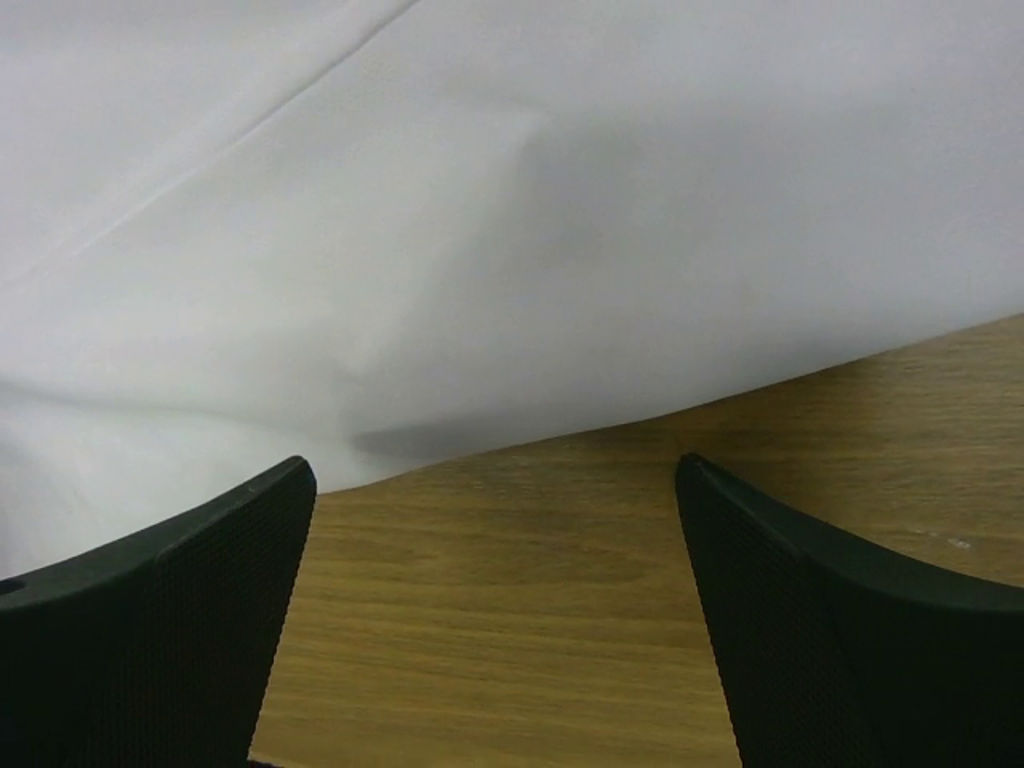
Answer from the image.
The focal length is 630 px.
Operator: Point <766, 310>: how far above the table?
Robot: 0.0 centimetres
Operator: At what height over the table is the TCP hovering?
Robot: 1.7 centimetres
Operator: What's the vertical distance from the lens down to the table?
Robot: 13.8 centimetres
